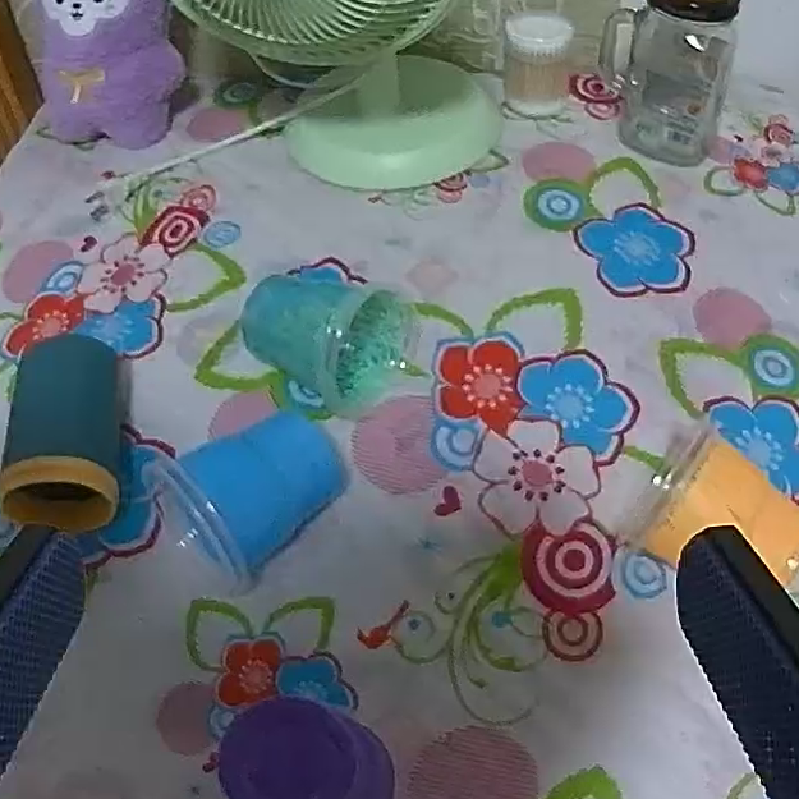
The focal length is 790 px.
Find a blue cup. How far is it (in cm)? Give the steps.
Location: (246, 490)
Edges: (209, 443), (299, 530)
Apparent size = sqrt((299 - 209)^2 + (530 - 443)^2) = 125 px
Real size: about 6.1 cm
Distance = focal length * real size / apparent size = 790 * 6.1 / 125 = 38.6 cm
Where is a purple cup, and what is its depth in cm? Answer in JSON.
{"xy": [303, 772], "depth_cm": 25.1}
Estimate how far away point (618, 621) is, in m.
0.355
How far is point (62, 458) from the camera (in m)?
0.381
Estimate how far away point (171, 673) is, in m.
0.356
